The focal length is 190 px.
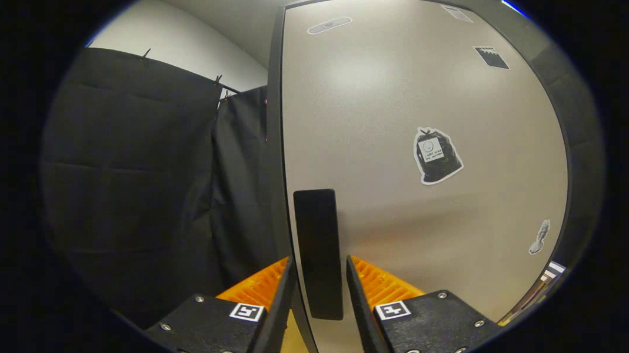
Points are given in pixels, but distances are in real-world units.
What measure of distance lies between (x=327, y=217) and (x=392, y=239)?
0.061m

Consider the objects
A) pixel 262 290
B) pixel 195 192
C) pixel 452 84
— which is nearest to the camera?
pixel 262 290

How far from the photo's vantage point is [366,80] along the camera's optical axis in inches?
6.57

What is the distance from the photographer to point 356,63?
17.2 cm

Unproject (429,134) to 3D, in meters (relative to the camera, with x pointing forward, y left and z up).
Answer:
(0.144, -0.100, 0.043)

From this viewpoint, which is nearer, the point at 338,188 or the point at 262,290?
the point at 262,290

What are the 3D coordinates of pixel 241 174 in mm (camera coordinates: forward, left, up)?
(782, 311, 11)

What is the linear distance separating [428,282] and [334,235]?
105mm

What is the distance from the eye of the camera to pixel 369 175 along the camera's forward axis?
0.519ft

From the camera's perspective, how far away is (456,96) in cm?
13.5

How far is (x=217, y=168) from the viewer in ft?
2.653

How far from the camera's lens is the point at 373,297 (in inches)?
3.25

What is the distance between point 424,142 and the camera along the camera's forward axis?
14.5 centimetres

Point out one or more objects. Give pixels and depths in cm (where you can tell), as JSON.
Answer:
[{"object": "black tied bag", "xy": [437, 155], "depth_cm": 14.0}, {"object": "dark vertical handle", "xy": [318, 254]}, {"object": "cabinet door", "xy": [412, 151], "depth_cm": 14.8}, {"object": "white wall", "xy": [177, 39]}]

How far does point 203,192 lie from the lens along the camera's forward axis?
0.738 metres

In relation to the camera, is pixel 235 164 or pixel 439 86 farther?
pixel 235 164

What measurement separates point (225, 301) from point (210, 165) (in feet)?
2.868

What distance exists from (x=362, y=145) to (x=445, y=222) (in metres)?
0.107
